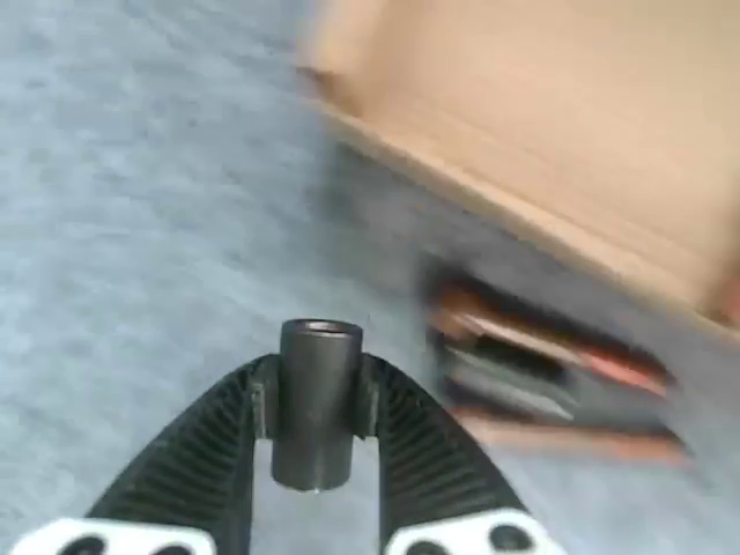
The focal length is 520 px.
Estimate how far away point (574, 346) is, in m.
0.16
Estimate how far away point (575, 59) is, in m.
0.14
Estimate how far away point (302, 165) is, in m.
0.16
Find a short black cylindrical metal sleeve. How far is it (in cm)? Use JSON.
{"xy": [319, 349], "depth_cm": 11.5}
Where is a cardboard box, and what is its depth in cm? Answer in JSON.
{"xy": [579, 120], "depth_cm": 14.6}
